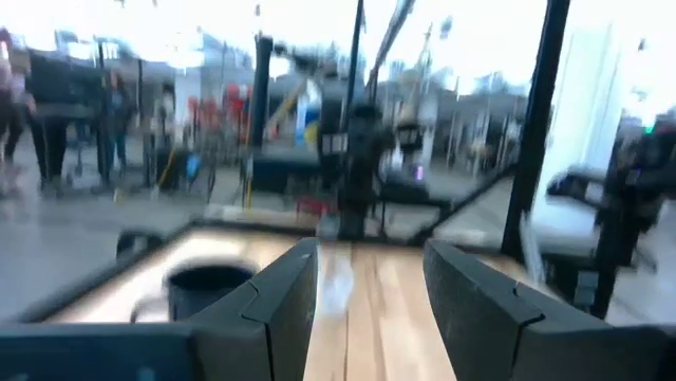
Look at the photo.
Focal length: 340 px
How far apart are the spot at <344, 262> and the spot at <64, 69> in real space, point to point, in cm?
374.8 centimetres.

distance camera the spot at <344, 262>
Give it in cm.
51.9 centimetres.

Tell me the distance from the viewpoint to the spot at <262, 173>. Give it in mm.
1072 millimetres.

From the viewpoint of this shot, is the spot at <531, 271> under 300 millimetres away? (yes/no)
No.

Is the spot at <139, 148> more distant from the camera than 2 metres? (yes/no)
Yes.

